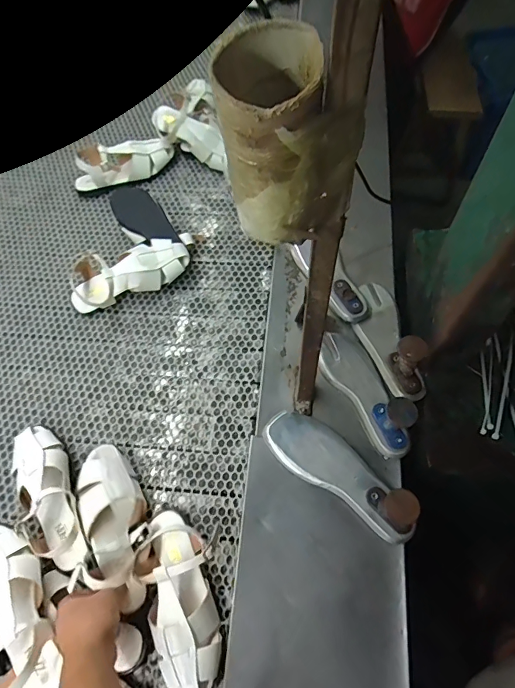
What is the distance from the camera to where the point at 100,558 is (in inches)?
25.10

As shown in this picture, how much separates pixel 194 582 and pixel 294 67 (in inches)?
25.55

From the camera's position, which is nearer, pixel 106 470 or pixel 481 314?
pixel 481 314

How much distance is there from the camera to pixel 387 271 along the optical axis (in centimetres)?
89.8

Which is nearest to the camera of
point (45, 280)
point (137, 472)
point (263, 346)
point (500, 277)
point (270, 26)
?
point (270, 26)

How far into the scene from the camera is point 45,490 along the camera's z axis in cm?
65.9

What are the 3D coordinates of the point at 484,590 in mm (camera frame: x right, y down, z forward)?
(647, 703, 1256)

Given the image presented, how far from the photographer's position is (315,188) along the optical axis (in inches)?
13.63

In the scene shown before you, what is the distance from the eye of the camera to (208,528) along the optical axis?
0.700 meters

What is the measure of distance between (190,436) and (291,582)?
0.282 metres

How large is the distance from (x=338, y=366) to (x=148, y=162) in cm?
68.9

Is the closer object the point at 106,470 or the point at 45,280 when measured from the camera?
the point at 106,470

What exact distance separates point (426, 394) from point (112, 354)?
58.5cm

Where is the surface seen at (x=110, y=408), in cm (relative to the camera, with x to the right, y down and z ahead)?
(-27.2, 11.8, 81.3)

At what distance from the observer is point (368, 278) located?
2.872 ft

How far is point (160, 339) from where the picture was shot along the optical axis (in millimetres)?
869

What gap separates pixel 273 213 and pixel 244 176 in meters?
0.037

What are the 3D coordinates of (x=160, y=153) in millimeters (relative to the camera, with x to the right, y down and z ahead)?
(-237, -464, 1070)

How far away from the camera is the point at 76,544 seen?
0.681 m

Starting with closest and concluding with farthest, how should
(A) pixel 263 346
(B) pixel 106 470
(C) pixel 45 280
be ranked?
(B) pixel 106 470 → (A) pixel 263 346 → (C) pixel 45 280

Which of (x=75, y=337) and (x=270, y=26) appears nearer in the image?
(x=270, y=26)

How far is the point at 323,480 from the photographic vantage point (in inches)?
27.22

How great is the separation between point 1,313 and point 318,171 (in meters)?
0.839
